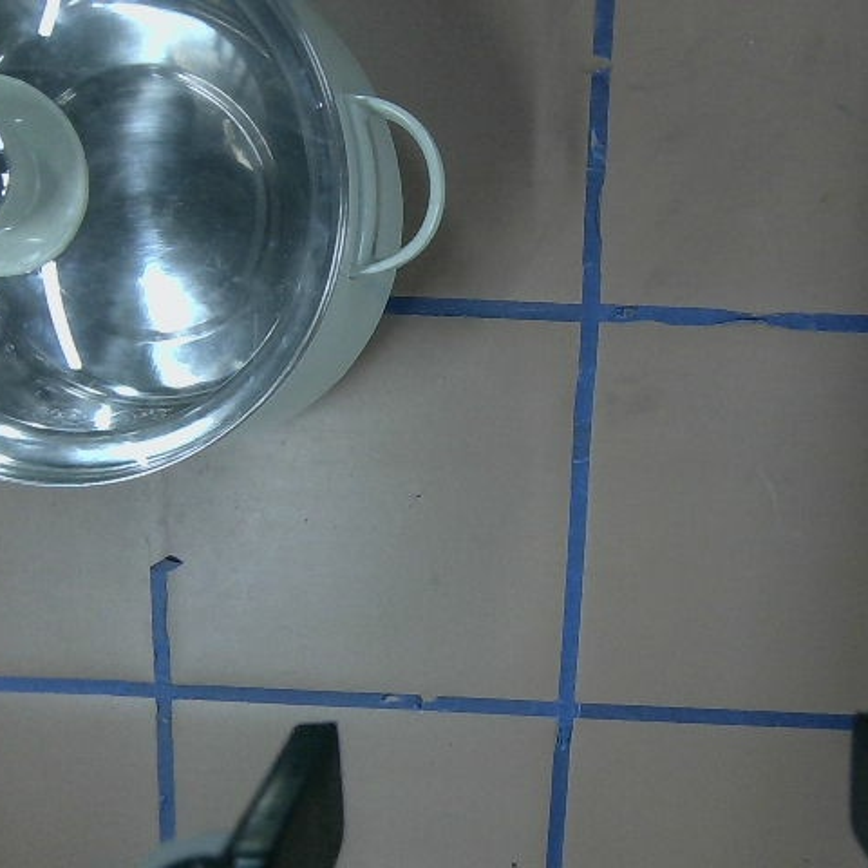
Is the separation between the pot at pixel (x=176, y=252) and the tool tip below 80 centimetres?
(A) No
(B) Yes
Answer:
(B)
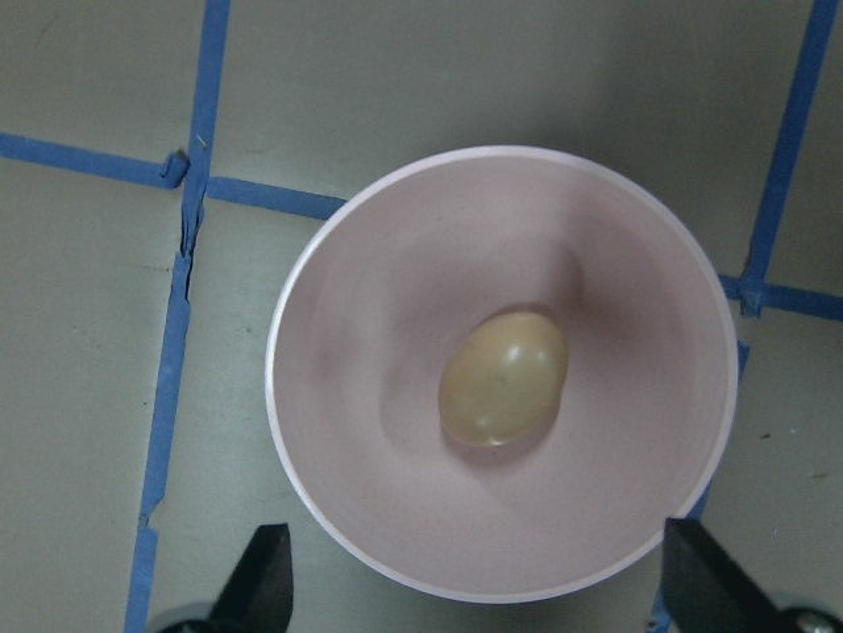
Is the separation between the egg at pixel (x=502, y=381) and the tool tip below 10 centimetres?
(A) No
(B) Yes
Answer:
(B)
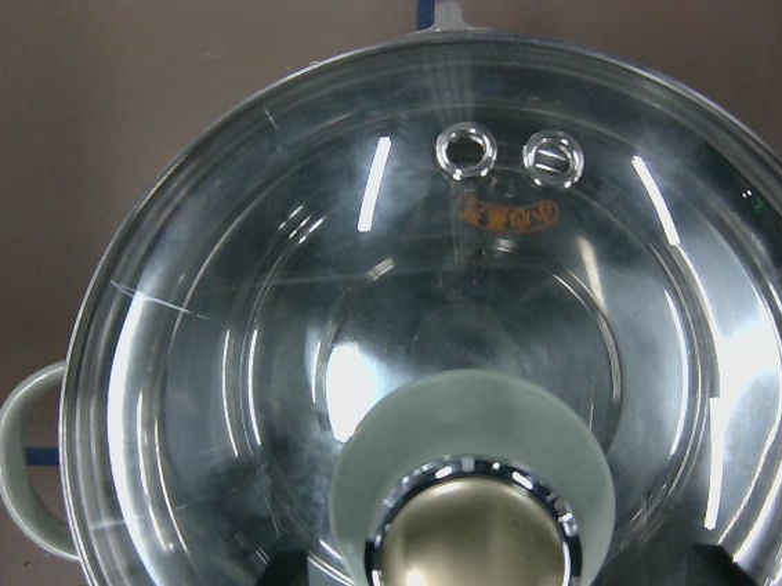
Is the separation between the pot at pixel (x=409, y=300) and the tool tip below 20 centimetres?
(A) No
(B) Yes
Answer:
(B)
